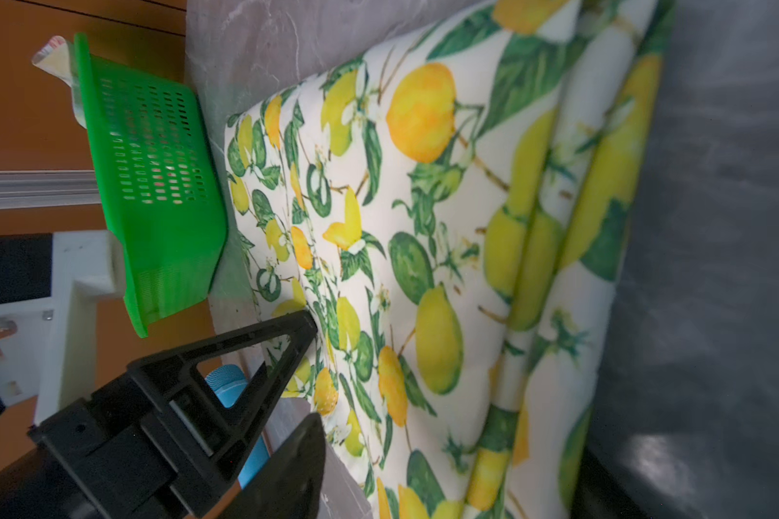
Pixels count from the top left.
Looking at the gripper, is the green perforated basket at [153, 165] off to its left or its right?
(A) left (B) right
A
Along the gripper's forward direction, how far do the fingertips have left to the floral cloth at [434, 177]? (in cm)
0.8 cm
For the hand to aim right at the floral cloth, up or down according to its camera?
(A) down (B) up
B
I need the approach-axis distance from the fingertips to the green perforated basket.
(A) 54.9 cm (B) 26.9 cm (C) 13.1 cm
B
